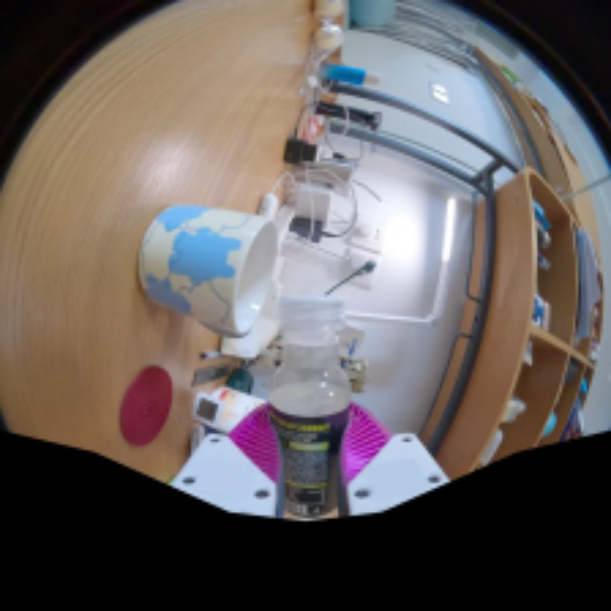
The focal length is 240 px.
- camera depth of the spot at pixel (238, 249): 12 cm.
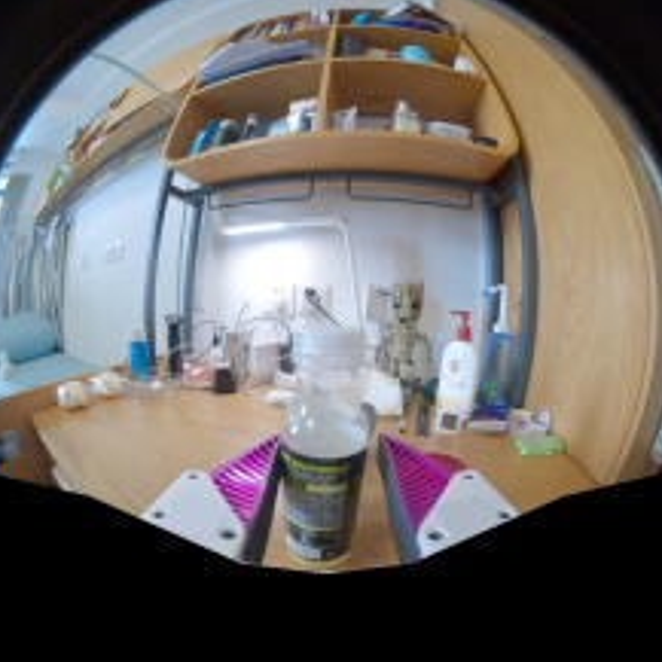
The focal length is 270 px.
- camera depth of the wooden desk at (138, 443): 27 cm.
